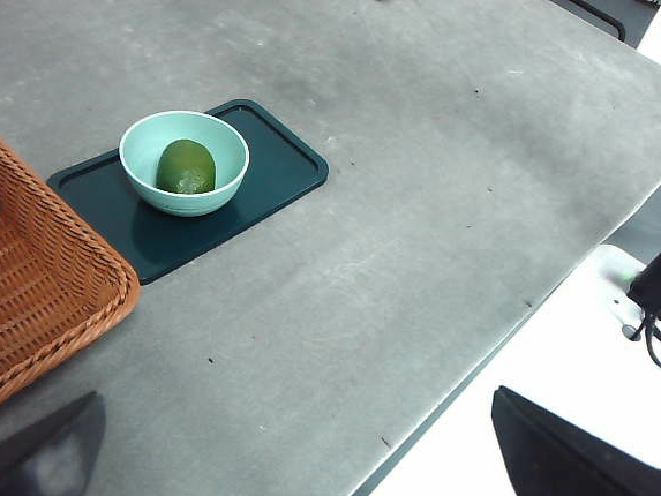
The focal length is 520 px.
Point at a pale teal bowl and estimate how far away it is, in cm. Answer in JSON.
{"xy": [143, 144], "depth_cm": 52.4}
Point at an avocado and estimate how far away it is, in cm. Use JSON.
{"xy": [186, 165], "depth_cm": 51.0}
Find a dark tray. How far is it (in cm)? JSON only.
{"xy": [280, 167], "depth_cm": 59.1}
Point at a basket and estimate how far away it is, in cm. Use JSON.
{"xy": [38, 300], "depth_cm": 44.2}
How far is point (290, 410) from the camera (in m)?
0.427
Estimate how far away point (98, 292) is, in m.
0.428
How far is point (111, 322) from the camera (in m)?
0.381
